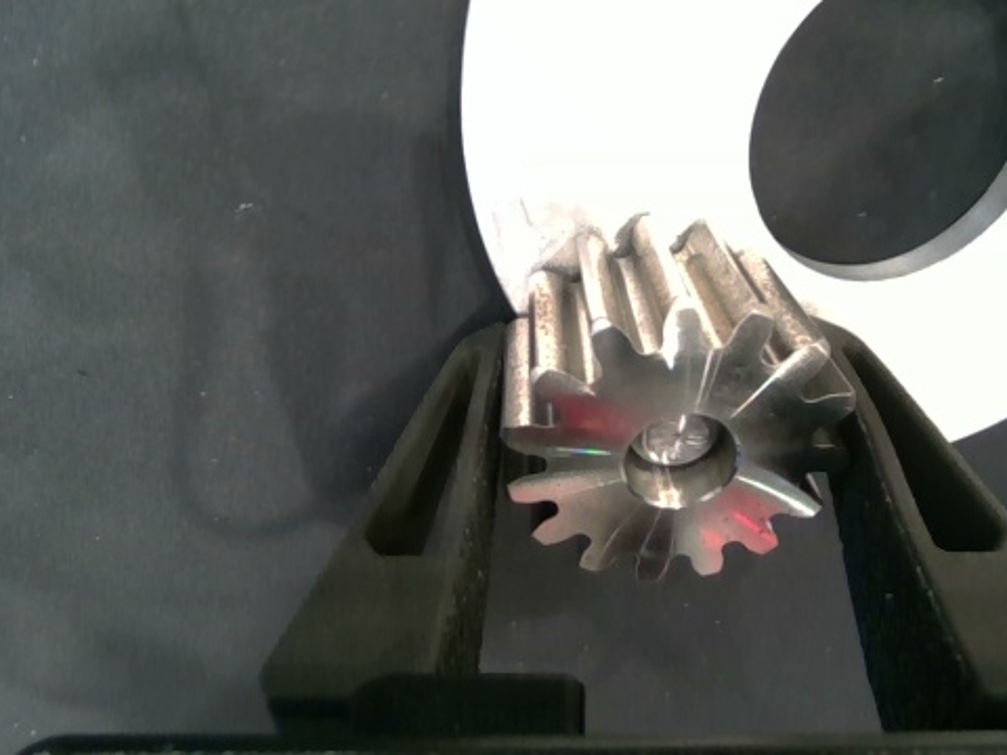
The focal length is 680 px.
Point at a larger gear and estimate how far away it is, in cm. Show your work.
Pixel: (676, 399)
Endpoints: (507, 390), (850, 410)
Size in the image = √((850 - 507)² + (410 - 390)²) = 344 px
Physical size ≈ 4.8 cm
Distance = focal length × physical size / size in the image = 680 × 4.8 / 344 = 9.5 cm
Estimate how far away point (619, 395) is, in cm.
9.2
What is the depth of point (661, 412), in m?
0.093
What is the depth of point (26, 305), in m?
0.113
